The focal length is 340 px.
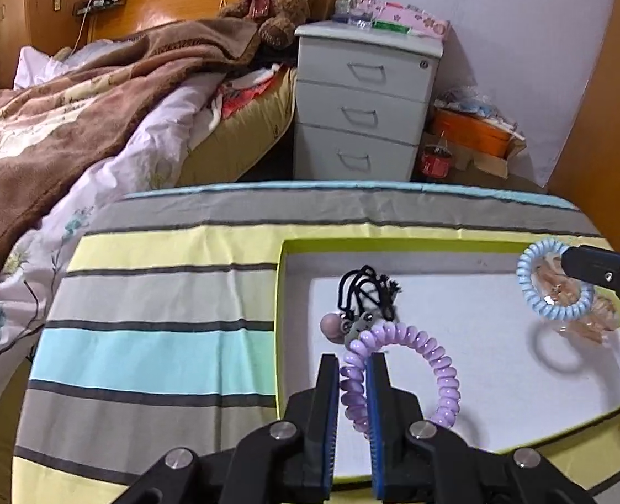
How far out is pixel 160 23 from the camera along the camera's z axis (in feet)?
4.20

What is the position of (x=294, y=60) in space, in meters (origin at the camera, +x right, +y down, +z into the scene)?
(-0.063, -0.594, 0.935)

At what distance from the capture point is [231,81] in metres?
0.84

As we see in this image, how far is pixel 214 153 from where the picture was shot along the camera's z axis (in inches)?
28.59

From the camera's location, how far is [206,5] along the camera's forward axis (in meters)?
1.18

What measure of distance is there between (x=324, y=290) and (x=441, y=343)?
88 mm

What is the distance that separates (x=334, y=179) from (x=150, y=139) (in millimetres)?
689

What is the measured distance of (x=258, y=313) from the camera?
222mm

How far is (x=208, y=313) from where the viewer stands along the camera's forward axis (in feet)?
0.72

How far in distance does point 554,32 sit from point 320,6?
2.953 feet

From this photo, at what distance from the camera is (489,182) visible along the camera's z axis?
1.10m

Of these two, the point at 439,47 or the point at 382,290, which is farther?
the point at 439,47

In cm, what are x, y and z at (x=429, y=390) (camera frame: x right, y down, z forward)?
(7.0, 8.2, 18.1)

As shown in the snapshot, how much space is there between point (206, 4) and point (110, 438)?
162.9cm

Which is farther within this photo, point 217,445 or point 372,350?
point 217,445

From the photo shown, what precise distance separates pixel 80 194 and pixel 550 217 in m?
0.63

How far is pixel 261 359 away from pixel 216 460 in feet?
0.43

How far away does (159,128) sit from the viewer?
54.0 centimetres

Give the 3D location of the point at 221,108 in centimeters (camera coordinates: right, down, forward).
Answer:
(-22.4, -35.3, 76.6)

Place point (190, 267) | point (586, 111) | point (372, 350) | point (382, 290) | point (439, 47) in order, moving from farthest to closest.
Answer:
point (586, 111), point (439, 47), point (190, 267), point (382, 290), point (372, 350)

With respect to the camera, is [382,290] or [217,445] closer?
[217,445]

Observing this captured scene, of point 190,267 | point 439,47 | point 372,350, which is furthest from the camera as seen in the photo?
point 439,47

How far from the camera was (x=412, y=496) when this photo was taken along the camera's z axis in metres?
0.06
